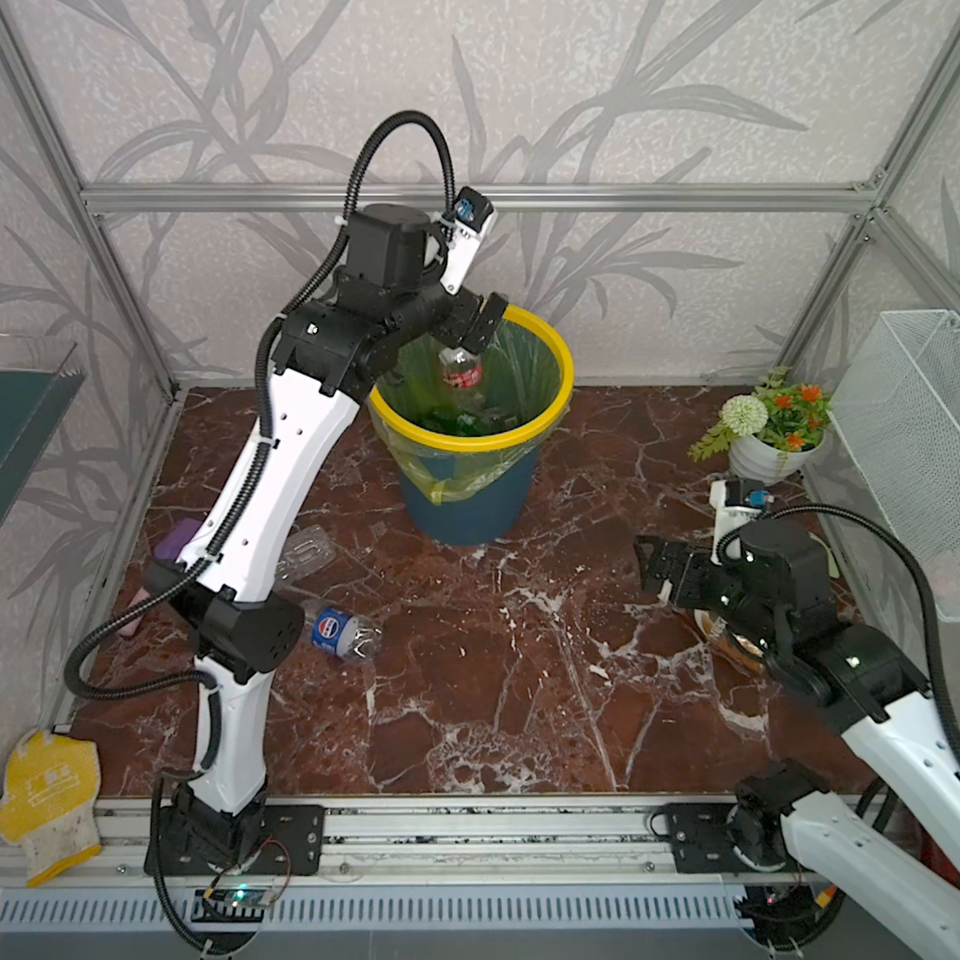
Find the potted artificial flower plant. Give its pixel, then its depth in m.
(765, 433), 0.999 m
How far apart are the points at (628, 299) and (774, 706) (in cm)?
68.5
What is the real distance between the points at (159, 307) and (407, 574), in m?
0.651
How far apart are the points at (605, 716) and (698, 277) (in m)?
0.741
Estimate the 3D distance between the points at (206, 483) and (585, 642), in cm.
67.0
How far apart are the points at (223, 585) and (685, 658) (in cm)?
68.5
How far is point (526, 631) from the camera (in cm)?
92.2
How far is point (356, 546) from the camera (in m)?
1.014
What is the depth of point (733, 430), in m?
0.998
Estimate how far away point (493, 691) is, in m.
0.868
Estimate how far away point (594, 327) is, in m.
1.197
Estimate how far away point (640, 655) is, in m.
0.900
